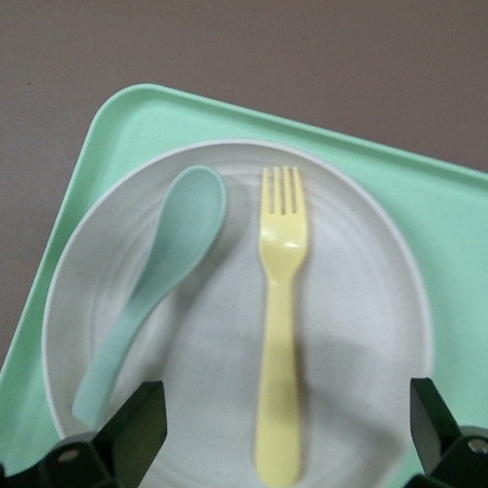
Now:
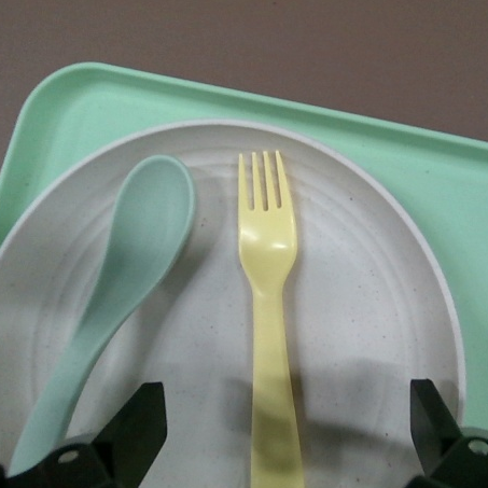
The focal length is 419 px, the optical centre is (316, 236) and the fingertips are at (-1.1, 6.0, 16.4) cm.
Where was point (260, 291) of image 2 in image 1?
[274, 280]
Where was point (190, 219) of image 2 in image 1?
[221, 218]
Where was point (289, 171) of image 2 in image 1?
[304, 184]
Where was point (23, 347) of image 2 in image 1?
[85, 311]
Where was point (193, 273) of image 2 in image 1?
[221, 262]
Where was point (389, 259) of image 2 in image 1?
[381, 261]
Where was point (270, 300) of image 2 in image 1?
[282, 288]
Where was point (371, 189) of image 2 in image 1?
[366, 203]
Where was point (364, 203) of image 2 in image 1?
[363, 214]
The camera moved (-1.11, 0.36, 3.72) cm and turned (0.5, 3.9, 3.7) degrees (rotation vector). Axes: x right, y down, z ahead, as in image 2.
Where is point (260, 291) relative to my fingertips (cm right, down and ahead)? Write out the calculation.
Same point in image 1: (274, 280)
Lens distortion: small
Without the rotation = (274, 280) rotated by (-0.5, -3.9, -3.7) degrees = (248, 288)
Parallax in x = 248 - 260 = -12 px
Pixels from centre = 248 - 316 = -68 px
Depth = (focal length * move right - pixels from centre * move ahead) / parallax = (419 * (-1.11) - (-68) * 3.72) / (-12) = (-465.09 - (-252.96)) / (-12) = -212.13 / (-12) = 17.7 cm
Right of the camera = (x - centre x) * depth / focal length = (260 - 316) * 17.7 / 419 = -2.4 cm
Down from the camera = (y - centre y) * depth / focal length = (291 - 236) * 17.7 / 419 = 2.3 cm
From the fingertips = (right, down, depth) - fingertips = (-2.4, 2.3, 17.7) - (-1.1, 6.0, 16.4) = (-1.3, -3.7, 1.3) cm
Is that point where the fingertips would close? no
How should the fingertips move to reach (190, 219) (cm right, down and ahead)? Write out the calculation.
Same point in image 1: (221, 218)
Lens distortion: small
Without the rotation = (221, 218) rotated by (-0.5, -3.9, -3.7) degrees = (190, 229)
Parallax in y = 229 - 219 = 10 px
Pixels from centre = 229 - 236 = -7 px
Depth = (focal length * move down - pixels from centre * move ahead) / parallax = (419 * 0.36 - (-7) * 3.72) / 10 = (150.84 - (-26.04)) / 10 = 176.88 / 10 = 17.7 cm
Right of the camera = (x - centre x) * depth / focal length = (190 - 316) * 17.7 / 419 = -5.3 cm
Down from the camera = (y - centre y) * depth / focal length = (219 - 236) * 17.7 / 419 = -0.7 cm
From the fingertips = (right, down, depth) - fingertips = (-5.3, -0.7, 17.7) - (-1.1, 6.0, 16.4) = (-4.2, -6.7, 1.3) cm
Is that point where the fingertips would close? no
